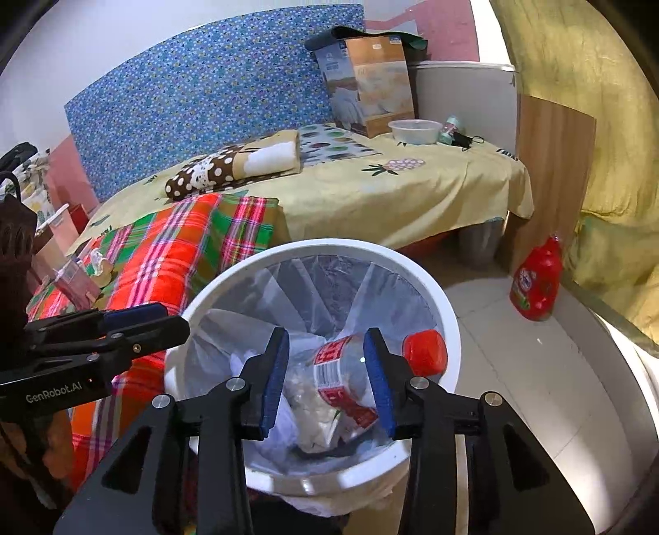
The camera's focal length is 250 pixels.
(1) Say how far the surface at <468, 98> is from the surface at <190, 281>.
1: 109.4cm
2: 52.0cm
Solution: 1: 109.4cm
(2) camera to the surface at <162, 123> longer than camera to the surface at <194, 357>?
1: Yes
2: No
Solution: 1: Yes
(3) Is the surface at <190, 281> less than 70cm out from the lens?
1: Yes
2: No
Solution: 1: Yes
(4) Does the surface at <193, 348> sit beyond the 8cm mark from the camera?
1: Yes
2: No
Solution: 1: Yes
